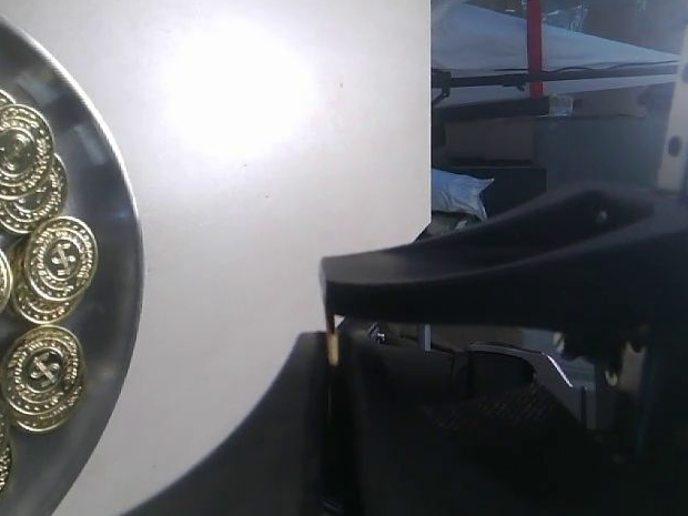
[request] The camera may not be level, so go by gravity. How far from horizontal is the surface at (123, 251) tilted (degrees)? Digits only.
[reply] 23
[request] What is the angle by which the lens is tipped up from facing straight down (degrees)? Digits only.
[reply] 69
